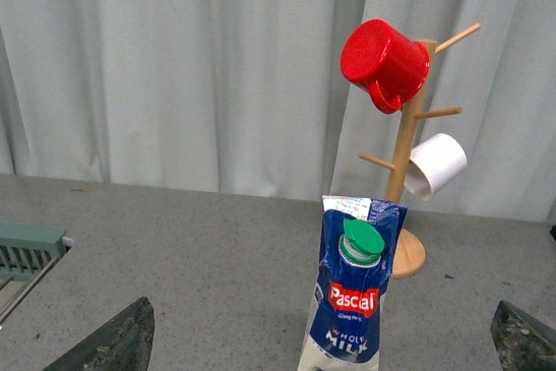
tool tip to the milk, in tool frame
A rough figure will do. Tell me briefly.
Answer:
It needs 4 cm to the right, 12 cm down and 14 cm forward.
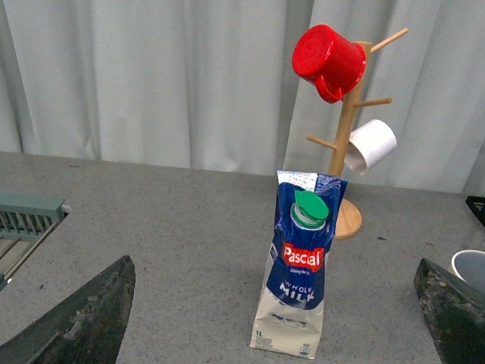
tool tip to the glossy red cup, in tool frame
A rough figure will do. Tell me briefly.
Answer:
It needs 9 cm to the right, 2 cm up and 35 cm forward.
